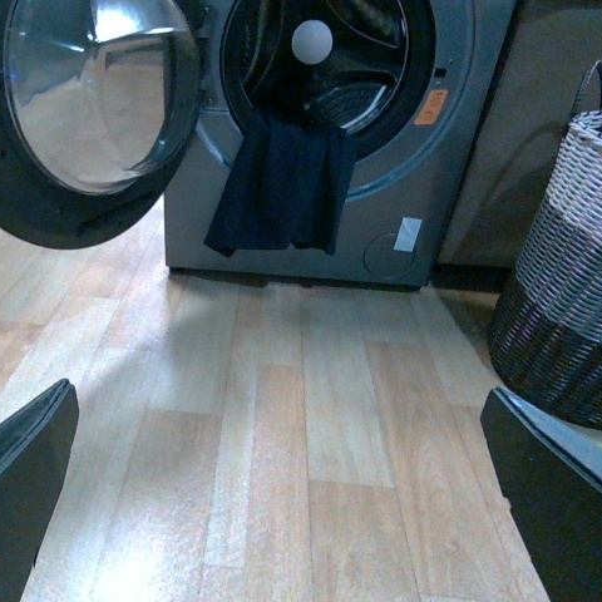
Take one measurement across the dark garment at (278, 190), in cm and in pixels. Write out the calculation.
Actual size ≈ 22.6 cm
Edges: (228, 179), (343, 206)
Size in the image = √((343 - 228)² + (206 - 179)²) = 118 px
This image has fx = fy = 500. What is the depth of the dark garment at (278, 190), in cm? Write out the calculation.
Distance = focal length × actual size / size in the image = 500 × 22.6 / 118 = 95.8 cm
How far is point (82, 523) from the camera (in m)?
0.649
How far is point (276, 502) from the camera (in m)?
0.697
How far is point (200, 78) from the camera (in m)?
0.868
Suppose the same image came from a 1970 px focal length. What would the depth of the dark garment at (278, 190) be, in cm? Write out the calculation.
Distance = focal length × actual size / size in the image = 1970 × 22.6 / 118 = 377.3 cm
